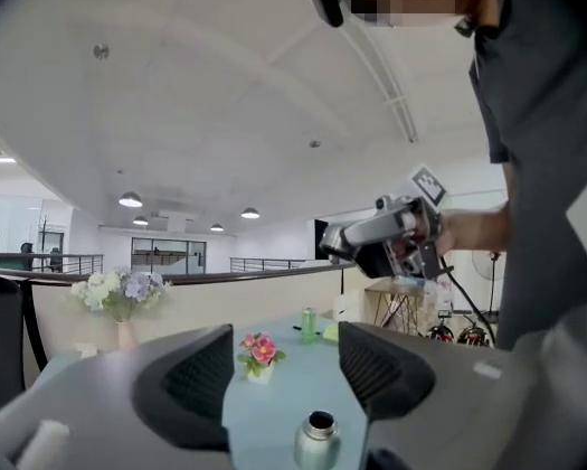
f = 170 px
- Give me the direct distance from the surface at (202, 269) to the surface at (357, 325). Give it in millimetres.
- Somewhere around 6388mm.
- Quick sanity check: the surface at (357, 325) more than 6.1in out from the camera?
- no
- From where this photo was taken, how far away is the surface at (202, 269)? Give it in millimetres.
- The surface at (202, 269) sits about 5448mm away.
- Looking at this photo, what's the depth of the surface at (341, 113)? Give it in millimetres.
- Its depth is about 2652mm.
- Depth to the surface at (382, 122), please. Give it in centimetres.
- The depth is 274.2cm.
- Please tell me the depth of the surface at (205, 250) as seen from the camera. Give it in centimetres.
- It's about 559.1cm away.
